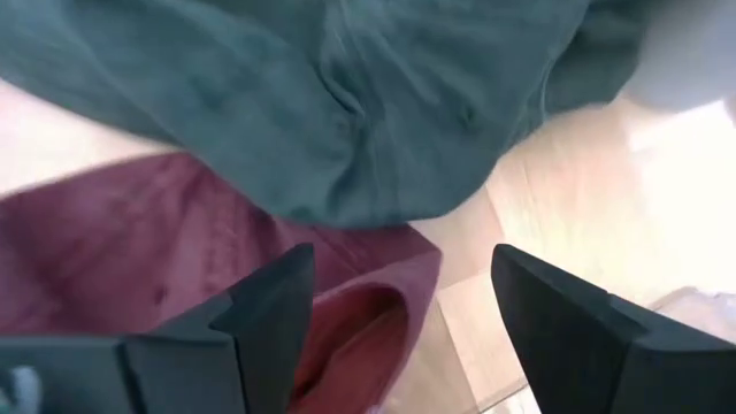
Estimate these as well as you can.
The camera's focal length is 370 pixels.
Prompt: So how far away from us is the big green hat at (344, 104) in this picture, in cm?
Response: 15.6cm.

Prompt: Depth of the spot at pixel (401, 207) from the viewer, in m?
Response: 0.151m.

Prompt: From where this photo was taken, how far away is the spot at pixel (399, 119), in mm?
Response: 144mm.

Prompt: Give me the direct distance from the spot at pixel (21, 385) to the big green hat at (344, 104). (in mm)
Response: 137mm.

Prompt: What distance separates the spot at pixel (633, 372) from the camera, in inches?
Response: 2.2in.

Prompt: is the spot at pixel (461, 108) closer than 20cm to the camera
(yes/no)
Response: Yes.

